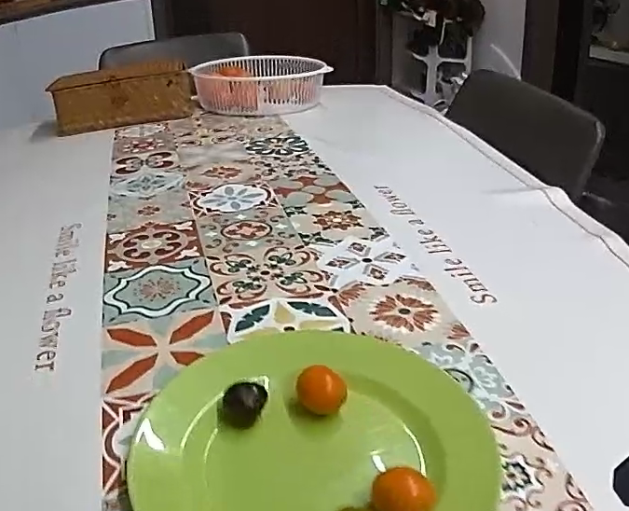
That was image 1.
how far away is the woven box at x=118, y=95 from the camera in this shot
~98.4 centimetres

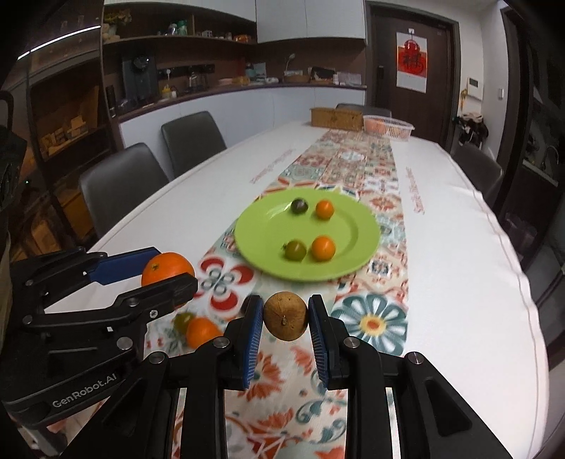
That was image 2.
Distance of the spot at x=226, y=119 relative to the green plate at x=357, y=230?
~139.5 centimetres

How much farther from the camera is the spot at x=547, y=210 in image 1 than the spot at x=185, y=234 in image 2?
34.0 centimetres

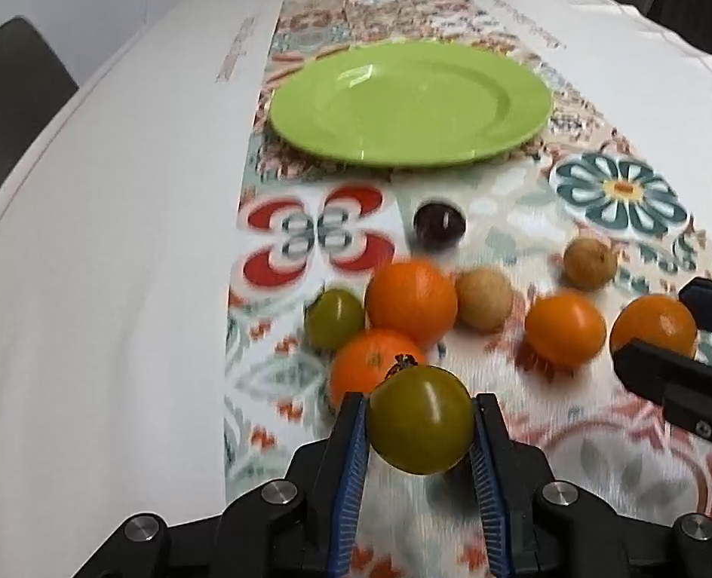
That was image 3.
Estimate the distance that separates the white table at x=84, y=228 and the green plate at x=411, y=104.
~27.1 centimetres

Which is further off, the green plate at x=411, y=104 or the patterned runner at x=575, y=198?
the green plate

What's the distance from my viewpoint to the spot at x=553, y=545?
~6.6 centimetres

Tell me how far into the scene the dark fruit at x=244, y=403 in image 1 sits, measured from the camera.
~34.2 centimetres

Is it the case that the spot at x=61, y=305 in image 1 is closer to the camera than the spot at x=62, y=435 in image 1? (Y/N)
N

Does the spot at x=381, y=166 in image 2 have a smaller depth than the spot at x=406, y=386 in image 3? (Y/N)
N

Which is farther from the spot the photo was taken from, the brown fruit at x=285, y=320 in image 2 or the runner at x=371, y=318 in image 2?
the runner

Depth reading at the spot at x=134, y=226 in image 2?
~39.1 centimetres

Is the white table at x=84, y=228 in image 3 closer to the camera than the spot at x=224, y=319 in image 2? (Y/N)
N

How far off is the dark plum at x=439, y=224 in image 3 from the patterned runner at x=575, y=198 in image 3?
~10.0 centimetres

